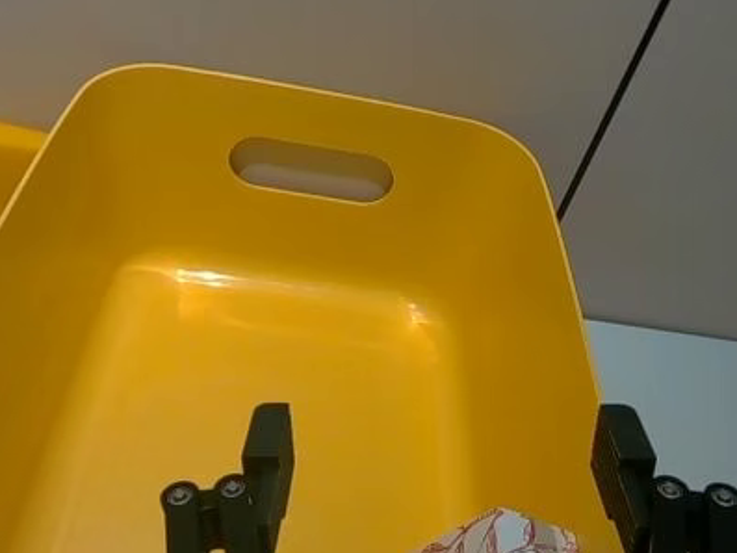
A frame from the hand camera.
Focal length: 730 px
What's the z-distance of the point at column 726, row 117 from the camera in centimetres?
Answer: 33.4 cm
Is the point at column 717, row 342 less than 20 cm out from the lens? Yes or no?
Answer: no
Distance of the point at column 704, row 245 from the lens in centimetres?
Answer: 39.0 cm
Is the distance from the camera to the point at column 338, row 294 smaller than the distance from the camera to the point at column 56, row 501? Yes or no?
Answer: no
